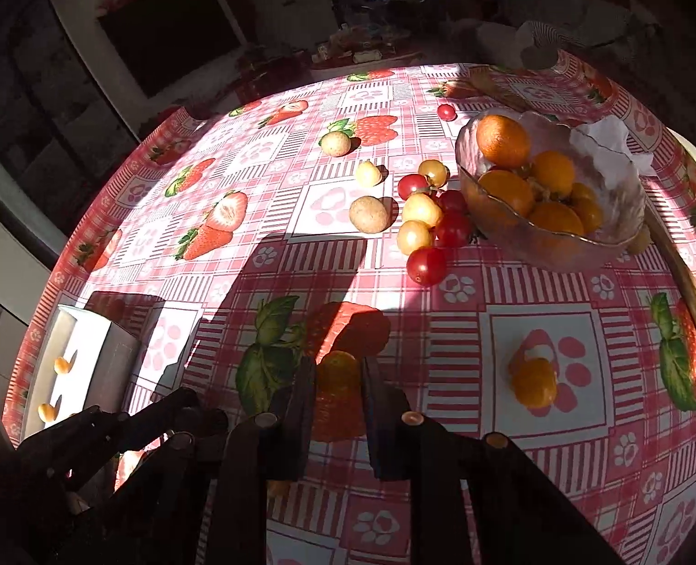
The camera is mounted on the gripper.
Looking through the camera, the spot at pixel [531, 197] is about 0.127 meters away.
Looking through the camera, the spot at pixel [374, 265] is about 0.165 meters away.
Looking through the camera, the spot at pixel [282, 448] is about 0.068 meters away.
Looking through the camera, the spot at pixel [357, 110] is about 0.303 meters away.
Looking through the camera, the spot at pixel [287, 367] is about 0.142 meters away.
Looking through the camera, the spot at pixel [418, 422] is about 0.076 meters away.
